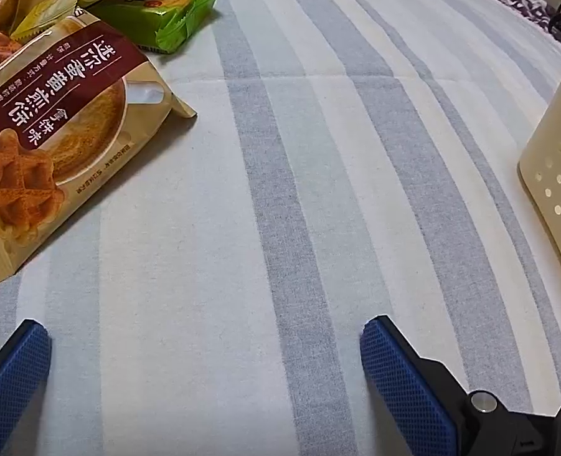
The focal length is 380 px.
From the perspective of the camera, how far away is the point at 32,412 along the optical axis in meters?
0.085

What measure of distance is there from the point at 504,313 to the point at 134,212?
147 mm

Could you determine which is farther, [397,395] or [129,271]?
[129,271]

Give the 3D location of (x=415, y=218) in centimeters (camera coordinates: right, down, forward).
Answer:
(5.4, -0.3, 14.6)

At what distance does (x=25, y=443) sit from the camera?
0.080 metres

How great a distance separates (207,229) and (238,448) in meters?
0.072

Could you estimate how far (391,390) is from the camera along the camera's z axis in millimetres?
94

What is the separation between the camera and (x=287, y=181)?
0.476ft

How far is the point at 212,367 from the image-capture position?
0.344 ft

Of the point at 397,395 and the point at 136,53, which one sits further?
the point at 136,53

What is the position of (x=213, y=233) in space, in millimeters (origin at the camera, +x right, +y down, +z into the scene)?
(-23, 2, 128)

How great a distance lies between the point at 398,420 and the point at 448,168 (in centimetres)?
11.7

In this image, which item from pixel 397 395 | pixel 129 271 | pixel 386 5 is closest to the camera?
pixel 397 395

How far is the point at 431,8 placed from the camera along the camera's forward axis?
28.4 centimetres

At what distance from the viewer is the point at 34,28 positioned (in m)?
0.126

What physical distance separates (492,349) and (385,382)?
5.6 centimetres

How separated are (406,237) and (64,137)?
0.130m

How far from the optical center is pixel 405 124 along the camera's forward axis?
17.5cm

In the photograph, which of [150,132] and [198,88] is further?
[198,88]

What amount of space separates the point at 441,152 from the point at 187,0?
0.148 m

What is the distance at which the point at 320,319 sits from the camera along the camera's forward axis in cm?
11.9

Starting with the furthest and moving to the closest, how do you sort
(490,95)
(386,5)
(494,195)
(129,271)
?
(386,5) > (490,95) > (494,195) > (129,271)

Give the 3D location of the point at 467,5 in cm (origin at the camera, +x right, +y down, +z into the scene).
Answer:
(21.3, -22.7, 32.4)
